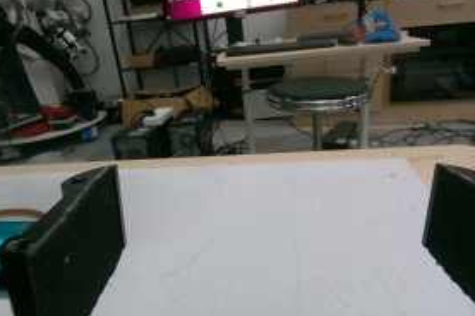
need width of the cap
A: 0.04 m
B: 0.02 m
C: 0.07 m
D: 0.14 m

D

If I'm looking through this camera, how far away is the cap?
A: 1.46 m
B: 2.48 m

A

